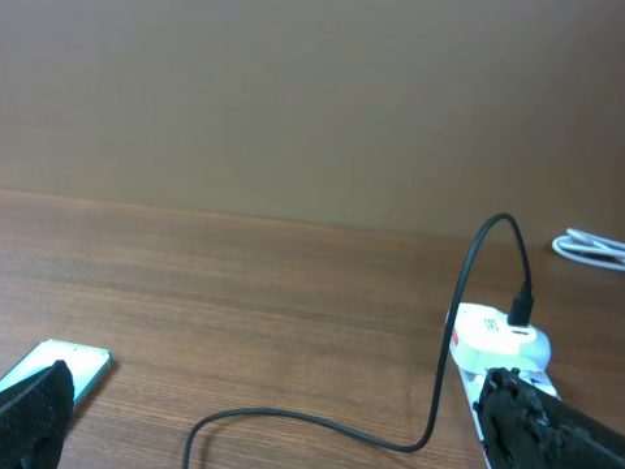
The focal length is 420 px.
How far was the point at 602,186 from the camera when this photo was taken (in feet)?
1.999

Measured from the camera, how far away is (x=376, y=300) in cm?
47.6

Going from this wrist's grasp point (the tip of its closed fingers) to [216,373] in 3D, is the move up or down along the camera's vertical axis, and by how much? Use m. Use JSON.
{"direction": "down", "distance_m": 0.082}

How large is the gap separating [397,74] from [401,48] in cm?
3.1

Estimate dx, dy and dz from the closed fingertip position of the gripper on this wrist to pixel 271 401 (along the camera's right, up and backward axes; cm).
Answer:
(-2.4, -9.7, -23.5)

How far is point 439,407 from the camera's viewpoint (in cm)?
34.5

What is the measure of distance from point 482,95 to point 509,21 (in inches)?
3.46

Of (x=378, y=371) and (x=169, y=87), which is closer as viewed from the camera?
(x=378, y=371)

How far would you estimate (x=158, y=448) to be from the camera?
27.9cm

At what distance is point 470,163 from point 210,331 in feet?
1.388

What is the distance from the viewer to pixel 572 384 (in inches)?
15.21

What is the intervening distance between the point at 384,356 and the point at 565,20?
454 mm

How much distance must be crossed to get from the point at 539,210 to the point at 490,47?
0.240m

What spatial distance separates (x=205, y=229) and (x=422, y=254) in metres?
0.305

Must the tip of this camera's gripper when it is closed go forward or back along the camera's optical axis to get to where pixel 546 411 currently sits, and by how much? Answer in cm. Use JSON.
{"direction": "back", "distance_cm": 1.8}

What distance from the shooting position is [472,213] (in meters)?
0.635

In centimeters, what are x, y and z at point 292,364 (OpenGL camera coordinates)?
(-1.8, -11.3, -37.0)

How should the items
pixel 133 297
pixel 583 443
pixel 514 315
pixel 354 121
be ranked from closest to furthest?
pixel 583 443, pixel 514 315, pixel 133 297, pixel 354 121

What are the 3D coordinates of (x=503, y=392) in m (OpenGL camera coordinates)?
(0.039, -0.032, -0.089)

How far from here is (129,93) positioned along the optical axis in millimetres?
585

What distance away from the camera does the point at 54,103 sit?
0.596 meters

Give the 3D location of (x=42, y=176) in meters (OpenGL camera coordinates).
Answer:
(-0.439, 0.094, -0.648)

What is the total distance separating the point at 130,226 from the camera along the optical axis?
1.909 ft

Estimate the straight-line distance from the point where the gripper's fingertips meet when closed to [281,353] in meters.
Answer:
0.296

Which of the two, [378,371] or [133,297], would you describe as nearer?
[378,371]

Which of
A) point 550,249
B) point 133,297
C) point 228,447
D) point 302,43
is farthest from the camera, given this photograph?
point 550,249

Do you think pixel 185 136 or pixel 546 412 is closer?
pixel 546 412
